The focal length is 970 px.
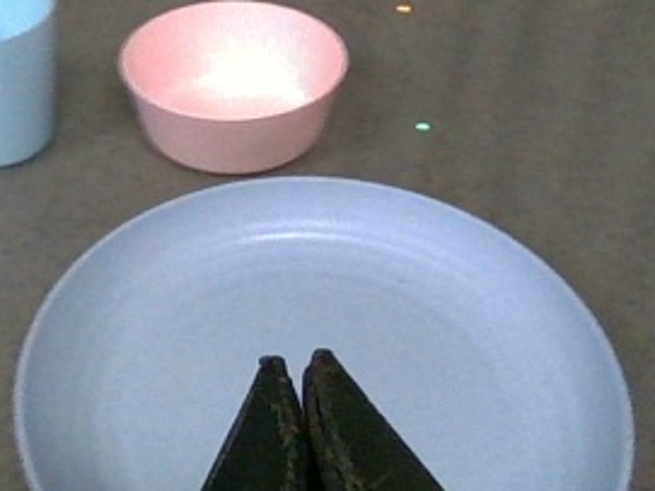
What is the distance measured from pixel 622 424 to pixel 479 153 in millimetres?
204

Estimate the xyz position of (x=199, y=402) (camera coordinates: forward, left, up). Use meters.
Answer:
(0.376, 0.050, -0.060)

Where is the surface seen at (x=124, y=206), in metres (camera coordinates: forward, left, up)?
(0.473, 0.101, 0.019)

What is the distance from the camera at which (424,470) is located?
3.29 inches

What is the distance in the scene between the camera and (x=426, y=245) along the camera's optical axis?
0.437 meters

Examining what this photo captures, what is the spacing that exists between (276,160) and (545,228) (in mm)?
136

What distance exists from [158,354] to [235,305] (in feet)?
0.137

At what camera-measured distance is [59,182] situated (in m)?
0.485

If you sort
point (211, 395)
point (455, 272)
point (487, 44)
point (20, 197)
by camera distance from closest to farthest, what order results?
point (211, 395), point (455, 272), point (20, 197), point (487, 44)

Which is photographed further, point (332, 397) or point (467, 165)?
point (467, 165)

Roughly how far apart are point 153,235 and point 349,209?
91mm

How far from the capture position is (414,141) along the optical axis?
0.529 metres

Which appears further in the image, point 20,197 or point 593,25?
point 593,25

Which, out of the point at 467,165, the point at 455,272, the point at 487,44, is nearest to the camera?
the point at 455,272

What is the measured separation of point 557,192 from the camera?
50.4 centimetres

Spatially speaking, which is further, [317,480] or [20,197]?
[20,197]

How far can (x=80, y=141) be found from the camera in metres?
0.511

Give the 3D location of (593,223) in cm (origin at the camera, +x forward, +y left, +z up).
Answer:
(48.8, -12.8, 1.2)

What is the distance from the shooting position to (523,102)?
1.863 feet

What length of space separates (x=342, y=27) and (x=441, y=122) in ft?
0.393

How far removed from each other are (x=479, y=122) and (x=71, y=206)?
23.2 cm

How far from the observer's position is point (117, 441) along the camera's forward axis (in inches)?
14.12

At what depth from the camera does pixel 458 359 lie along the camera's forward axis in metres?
0.402
